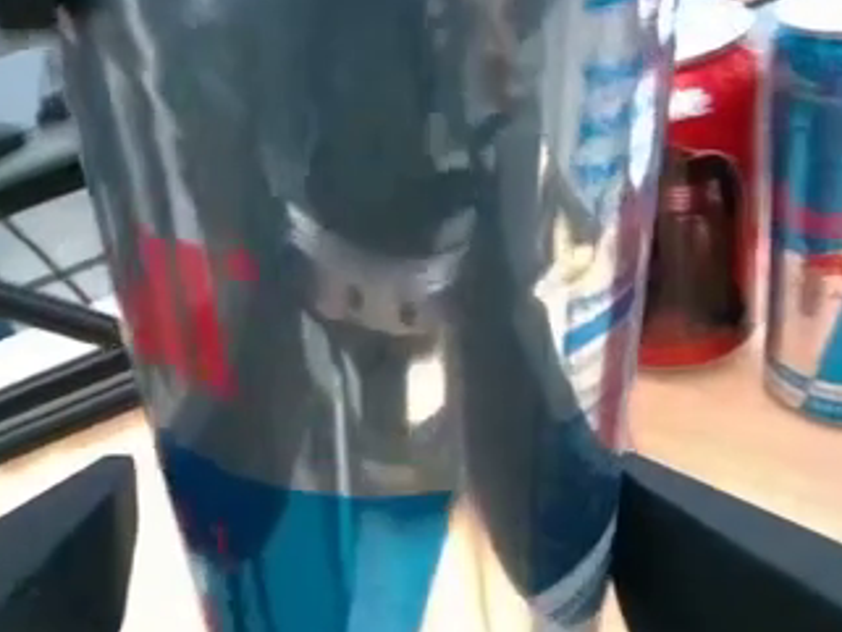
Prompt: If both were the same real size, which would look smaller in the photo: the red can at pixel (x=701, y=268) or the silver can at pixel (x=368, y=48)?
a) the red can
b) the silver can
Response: a)

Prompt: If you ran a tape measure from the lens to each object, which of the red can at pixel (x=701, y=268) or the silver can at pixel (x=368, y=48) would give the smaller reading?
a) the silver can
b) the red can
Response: a)

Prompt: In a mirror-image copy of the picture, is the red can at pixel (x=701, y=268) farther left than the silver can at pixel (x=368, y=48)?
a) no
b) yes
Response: b)

